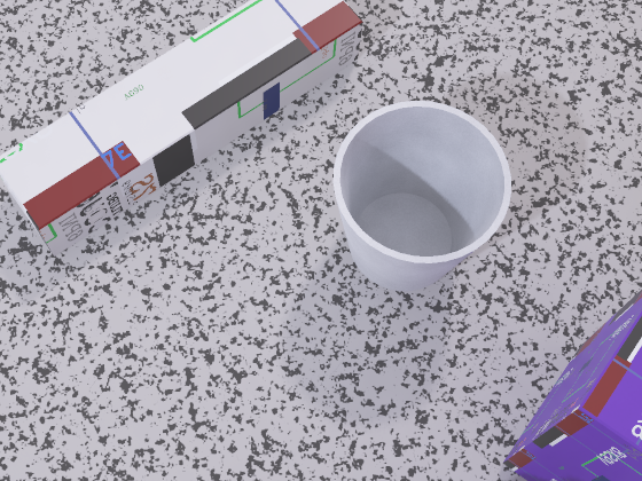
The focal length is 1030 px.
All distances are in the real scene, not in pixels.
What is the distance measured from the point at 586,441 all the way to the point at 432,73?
0.788ft

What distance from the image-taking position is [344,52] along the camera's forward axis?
0.541 metres

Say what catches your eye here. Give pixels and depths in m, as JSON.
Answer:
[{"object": "cup", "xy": [419, 191], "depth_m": 0.526}]

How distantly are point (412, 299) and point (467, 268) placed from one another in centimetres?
3.3

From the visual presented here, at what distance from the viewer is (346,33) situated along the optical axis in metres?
0.524

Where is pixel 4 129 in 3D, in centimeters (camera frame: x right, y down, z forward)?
(-16.8, -5.9, 53.7)

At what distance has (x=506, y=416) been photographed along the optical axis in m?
0.495

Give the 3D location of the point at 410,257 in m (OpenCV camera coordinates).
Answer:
(0.038, 0.007, 0.441)

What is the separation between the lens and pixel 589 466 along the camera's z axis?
0.410 meters

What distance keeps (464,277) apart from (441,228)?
0.027 meters

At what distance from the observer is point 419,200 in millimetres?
528

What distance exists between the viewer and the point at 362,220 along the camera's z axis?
1.716 ft

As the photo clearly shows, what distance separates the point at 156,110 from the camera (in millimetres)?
502

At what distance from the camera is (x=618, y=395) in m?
0.367

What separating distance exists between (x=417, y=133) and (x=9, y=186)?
196 mm
